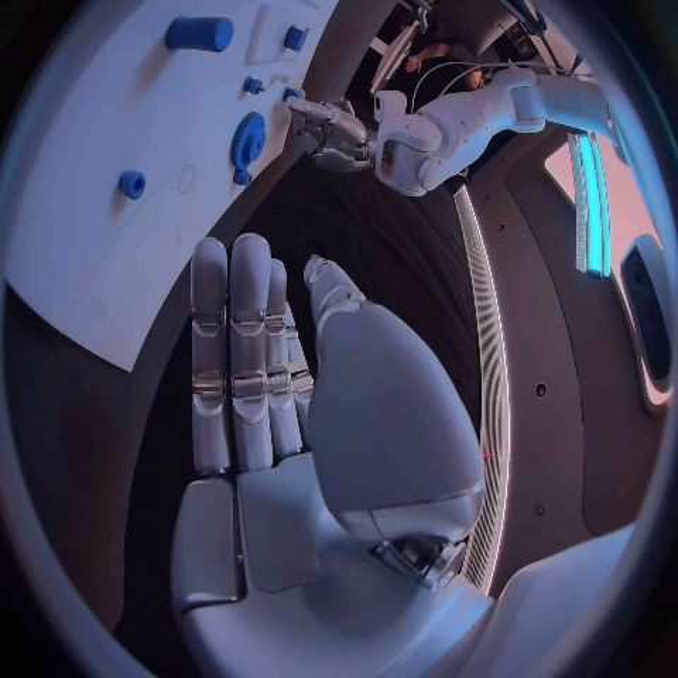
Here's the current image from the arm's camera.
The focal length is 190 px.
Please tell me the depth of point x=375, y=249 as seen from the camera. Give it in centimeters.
84.6
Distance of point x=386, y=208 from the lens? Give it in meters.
1.029
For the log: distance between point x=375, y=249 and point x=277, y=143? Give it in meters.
0.658
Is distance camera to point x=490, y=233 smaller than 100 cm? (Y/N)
N.
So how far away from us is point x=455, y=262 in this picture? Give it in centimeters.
138.0
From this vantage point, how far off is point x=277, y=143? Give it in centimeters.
26.2
